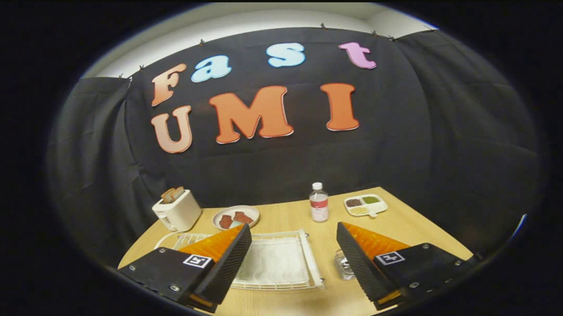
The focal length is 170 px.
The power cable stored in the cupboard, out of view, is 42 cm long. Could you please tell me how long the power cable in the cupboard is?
It is 42 cm long.
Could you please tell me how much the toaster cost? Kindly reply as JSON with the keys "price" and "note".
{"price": null, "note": "The price can't be told from the photo."}
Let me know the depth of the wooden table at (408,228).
About 391 mm
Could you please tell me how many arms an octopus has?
An octopus has eight arms.
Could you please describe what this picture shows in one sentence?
A wide-angle view shows gripper fingers over a table with a toaster, a bottle and some dishes, in front of a black curtain with colourful letters on it.
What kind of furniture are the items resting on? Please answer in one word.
Table
